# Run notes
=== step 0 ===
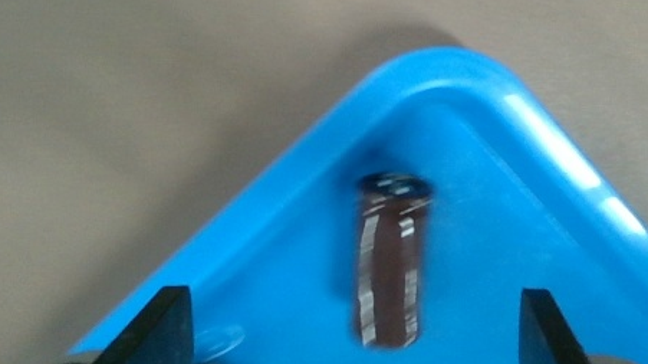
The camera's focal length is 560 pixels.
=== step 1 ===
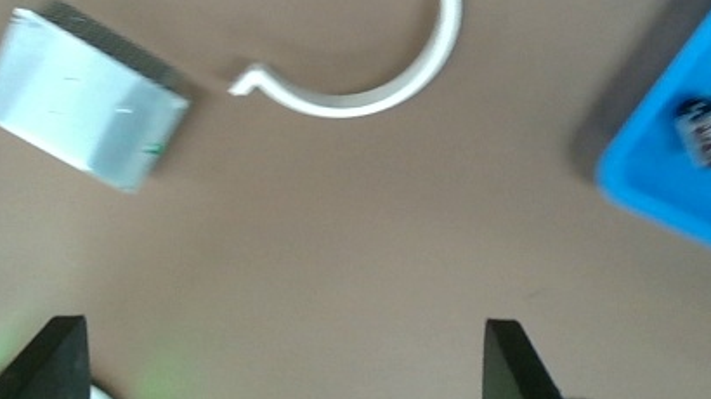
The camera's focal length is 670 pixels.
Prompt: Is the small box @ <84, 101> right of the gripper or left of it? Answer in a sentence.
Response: Relative to the end effector, the small box @ <84, 101> falls on the left.

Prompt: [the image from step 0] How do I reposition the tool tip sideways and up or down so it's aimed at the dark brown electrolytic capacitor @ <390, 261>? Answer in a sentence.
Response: Aiming the tool tip at the dark brown electrolytic capacitor @ <390, 261> without moving forward requires 0.4 inches to the right and 0.3 inches up.

